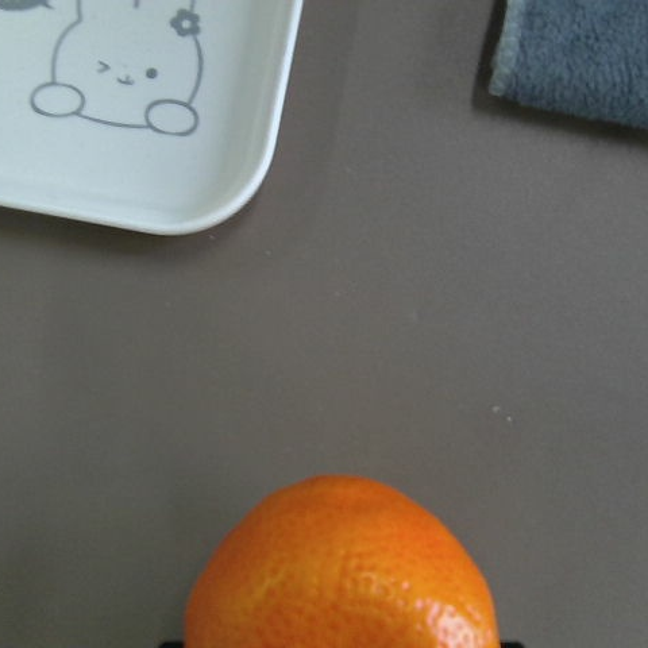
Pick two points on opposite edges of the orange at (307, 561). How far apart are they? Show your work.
Physical span ≈ 6.2 cm
Opposite edges: (209, 561), (474, 561)
Span in pixels = 474 - 209 = 265 px
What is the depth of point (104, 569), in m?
0.206
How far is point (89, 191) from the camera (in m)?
0.214
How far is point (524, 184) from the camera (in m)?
0.202
